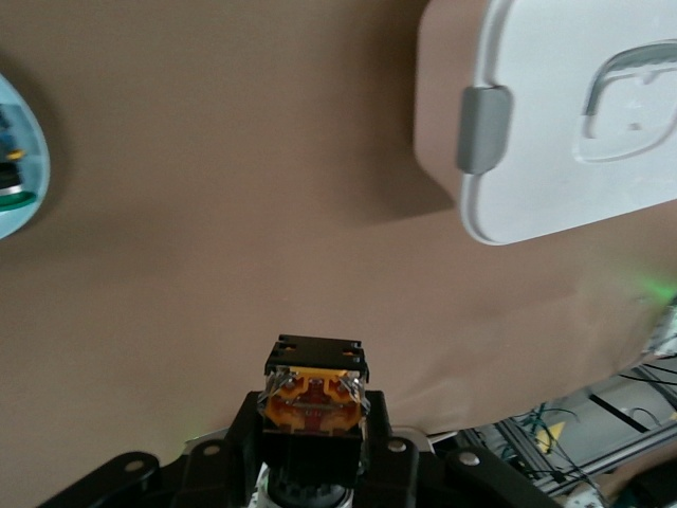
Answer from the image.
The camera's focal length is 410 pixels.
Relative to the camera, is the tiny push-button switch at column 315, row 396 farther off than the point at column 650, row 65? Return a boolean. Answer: false
